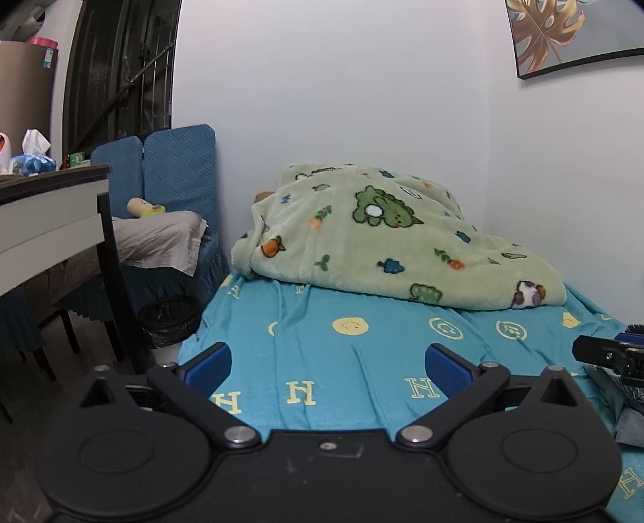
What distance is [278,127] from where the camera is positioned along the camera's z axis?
1121 mm

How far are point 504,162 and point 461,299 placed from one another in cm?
84.4

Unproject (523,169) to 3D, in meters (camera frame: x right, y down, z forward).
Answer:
(0.760, -0.416, 0.937)

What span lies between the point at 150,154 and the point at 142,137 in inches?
5.14

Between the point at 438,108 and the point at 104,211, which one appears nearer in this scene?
the point at 104,211

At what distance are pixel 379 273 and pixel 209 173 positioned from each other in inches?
33.58

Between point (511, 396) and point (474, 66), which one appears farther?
point (474, 66)

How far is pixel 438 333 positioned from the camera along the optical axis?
520 mm

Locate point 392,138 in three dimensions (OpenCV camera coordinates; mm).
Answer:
(267, -582, 1156)

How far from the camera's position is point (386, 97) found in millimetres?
1091

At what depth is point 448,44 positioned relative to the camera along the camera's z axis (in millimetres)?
987

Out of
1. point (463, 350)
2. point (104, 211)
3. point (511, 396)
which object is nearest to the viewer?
point (511, 396)

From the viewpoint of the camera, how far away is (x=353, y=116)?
1119 millimetres

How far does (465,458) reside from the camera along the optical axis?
4.8 centimetres

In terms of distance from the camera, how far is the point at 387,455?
5.3 centimetres

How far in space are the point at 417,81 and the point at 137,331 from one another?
1410 millimetres

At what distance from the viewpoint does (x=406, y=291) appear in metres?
0.630

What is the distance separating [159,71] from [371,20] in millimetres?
1025

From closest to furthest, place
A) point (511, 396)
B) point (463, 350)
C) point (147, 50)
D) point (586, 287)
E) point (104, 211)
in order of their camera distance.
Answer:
point (511, 396) → point (463, 350) → point (104, 211) → point (586, 287) → point (147, 50)

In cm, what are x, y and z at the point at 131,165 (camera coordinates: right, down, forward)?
(-84.5, -47.2, 101.2)

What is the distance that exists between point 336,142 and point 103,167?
900 mm

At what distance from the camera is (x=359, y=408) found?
0.351m
